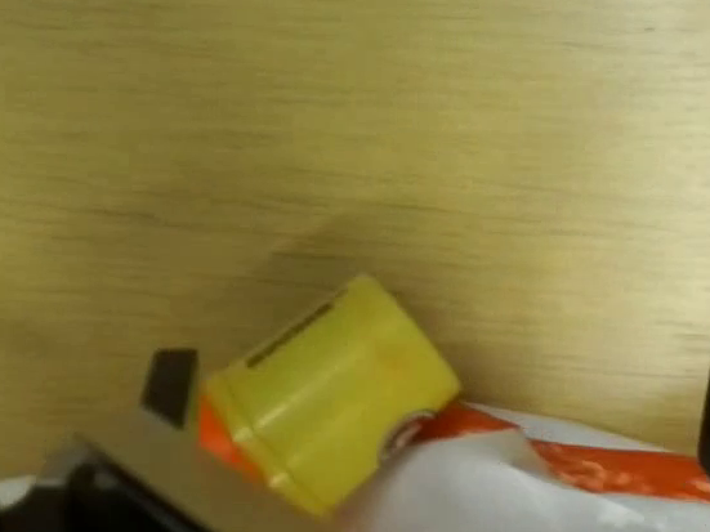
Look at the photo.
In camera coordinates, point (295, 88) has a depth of 24.5 centimeters.
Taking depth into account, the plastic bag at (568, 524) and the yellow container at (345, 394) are 5.6 centimeters apart.
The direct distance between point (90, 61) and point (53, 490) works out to 15.8 centimeters.
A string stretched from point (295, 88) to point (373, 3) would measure 2.9 centimeters.
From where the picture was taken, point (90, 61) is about 24.5 centimeters away.
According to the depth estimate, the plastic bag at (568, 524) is 21.4 centimeters from the camera.
